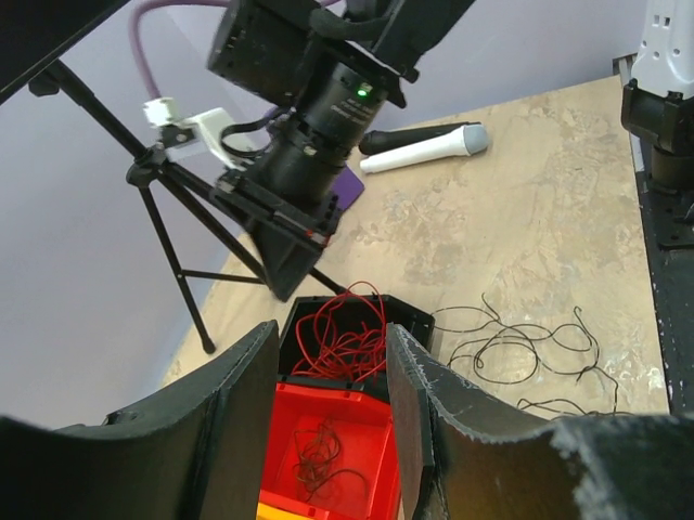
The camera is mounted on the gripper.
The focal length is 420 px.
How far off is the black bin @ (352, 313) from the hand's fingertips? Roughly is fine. 40 centimetres
